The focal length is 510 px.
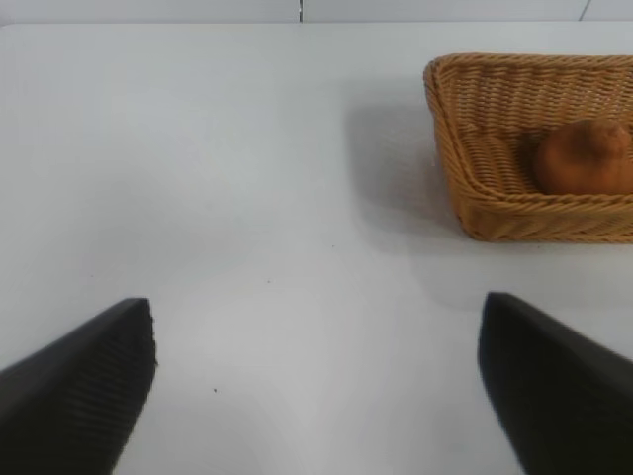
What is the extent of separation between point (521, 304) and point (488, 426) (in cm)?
26.5

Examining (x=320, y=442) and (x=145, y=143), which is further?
(x=145, y=143)

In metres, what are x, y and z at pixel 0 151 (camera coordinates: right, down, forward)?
(-0.310, -0.070, 0.496)

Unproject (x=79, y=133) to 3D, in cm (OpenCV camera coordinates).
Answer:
(-24.5, -9.2, 51.8)

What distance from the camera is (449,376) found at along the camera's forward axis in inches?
14.30

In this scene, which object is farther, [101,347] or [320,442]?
[320,442]

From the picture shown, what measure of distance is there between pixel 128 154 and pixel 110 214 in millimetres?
78

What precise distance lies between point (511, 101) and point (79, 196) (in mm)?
421

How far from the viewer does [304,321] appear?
1.271 feet

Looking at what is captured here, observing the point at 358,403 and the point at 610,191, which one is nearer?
the point at 358,403

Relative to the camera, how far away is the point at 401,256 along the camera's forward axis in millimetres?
430

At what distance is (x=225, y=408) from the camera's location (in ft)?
1.124

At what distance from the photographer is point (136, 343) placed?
0.113 metres

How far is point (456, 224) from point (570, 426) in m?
0.379

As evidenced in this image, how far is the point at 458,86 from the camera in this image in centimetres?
50.2

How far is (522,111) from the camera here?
1.695ft

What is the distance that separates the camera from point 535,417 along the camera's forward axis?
99mm

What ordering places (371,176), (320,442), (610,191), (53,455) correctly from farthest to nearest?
(371,176), (610,191), (320,442), (53,455)

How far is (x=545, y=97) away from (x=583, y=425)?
48.7cm

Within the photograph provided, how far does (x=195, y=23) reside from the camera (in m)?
0.661

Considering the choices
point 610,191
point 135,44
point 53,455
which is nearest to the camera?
point 53,455

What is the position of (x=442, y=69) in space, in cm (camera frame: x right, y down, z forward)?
(11.2, -14.5, 48.1)

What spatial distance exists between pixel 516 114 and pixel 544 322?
46.2cm
